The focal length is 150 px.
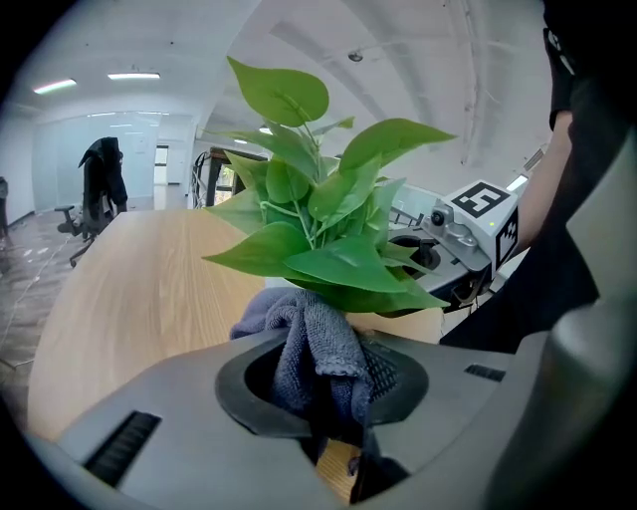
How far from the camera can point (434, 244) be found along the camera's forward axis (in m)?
0.155

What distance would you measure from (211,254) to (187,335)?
188mm

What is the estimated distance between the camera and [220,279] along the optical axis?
0.220 m

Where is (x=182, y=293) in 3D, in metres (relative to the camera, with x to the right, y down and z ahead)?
(-0.190, 0.054, 0.167)

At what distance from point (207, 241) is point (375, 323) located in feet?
1.303

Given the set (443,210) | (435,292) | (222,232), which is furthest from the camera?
(222,232)

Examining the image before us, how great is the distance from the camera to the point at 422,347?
0.063m

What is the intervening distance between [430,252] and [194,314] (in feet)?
0.953

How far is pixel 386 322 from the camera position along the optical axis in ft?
0.763

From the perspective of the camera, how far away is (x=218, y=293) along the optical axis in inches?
7.61

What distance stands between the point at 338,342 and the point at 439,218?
0.179m

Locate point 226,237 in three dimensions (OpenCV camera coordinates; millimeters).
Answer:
(-239, -46, 359)

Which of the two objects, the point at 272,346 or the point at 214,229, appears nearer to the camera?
the point at 272,346

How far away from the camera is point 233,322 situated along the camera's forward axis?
6.35 inches

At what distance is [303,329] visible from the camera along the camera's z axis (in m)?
0.084

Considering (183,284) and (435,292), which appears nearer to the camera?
(435,292)

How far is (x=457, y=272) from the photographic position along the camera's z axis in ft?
0.378
